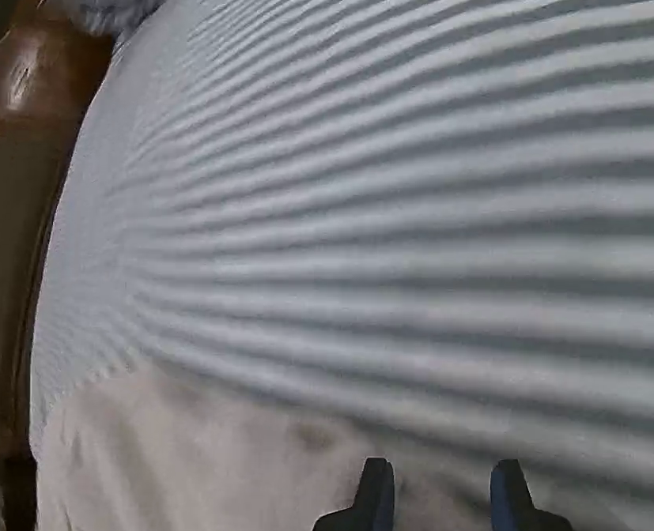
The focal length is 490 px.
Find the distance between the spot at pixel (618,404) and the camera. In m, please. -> 0.096 m
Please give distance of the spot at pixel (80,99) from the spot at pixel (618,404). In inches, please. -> 51.6 in
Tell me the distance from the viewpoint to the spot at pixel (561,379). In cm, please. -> 11.0 cm
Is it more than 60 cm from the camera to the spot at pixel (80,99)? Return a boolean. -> true
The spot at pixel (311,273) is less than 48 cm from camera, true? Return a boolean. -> true
